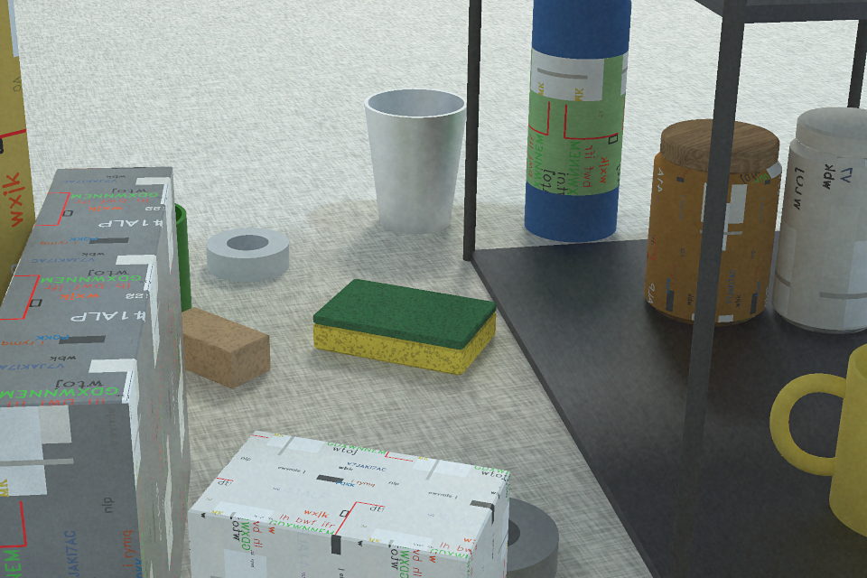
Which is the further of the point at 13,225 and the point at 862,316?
the point at 862,316

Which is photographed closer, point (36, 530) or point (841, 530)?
point (36, 530)

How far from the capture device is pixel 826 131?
951 millimetres

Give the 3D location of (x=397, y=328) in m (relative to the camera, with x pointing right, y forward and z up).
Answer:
(-0.023, 0.958, -0.026)

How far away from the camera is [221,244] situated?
110.5 cm

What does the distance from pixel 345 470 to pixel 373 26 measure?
1.36 metres

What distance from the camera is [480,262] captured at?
110.9cm

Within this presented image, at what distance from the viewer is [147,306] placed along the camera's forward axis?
0.61 metres

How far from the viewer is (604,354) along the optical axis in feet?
3.17

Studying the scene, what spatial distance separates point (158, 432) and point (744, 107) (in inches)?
40.33

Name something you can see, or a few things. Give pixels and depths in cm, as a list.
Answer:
- mug (849, 441): 76.7 cm

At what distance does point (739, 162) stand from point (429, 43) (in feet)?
2.79

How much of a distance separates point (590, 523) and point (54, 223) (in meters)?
0.33

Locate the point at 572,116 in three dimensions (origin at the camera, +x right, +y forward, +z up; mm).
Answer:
(107, 1128, 134)

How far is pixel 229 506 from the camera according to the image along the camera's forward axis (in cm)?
50.2

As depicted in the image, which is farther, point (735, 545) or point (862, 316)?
point (862, 316)

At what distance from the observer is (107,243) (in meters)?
0.67

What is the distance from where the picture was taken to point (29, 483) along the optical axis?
536 millimetres
